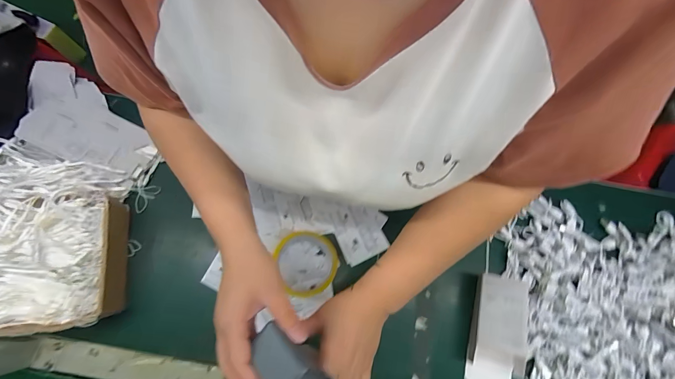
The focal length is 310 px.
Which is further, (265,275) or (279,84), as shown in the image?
(265,275)

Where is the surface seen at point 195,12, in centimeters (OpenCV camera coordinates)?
(-8.5, -10.6, 18.5)

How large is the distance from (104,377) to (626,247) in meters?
0.828

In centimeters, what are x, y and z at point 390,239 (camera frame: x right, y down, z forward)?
(8.7, 8.2, 50.9)

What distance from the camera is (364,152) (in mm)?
246

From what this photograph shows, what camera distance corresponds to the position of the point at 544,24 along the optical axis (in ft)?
0.515

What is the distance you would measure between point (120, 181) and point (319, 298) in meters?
0.370

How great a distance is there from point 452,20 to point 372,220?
1.240 feet

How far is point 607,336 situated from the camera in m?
0.458

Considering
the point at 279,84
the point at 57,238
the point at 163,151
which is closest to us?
the point at 279,84

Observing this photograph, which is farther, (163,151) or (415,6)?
(163,151)

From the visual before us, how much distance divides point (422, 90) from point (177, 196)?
452 millimetres

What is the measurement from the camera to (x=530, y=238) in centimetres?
51.3

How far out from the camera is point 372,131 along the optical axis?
0.767 ft

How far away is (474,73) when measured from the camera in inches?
7.14

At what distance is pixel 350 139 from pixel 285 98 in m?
0.058

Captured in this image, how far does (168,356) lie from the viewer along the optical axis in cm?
44.6

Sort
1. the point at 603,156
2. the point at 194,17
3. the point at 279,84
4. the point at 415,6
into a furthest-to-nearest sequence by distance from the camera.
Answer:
the point at 603,156
the point at 279,84
the point at 194,17
the point at 415,6

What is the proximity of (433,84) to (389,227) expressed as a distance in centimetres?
34.2

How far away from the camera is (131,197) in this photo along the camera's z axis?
50.4 centimetres

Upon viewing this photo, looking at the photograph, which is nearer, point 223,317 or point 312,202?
point 223,317

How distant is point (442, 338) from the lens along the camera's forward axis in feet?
1.558

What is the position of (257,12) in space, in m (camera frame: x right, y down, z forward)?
(-0.048, -0.106, 0.186)
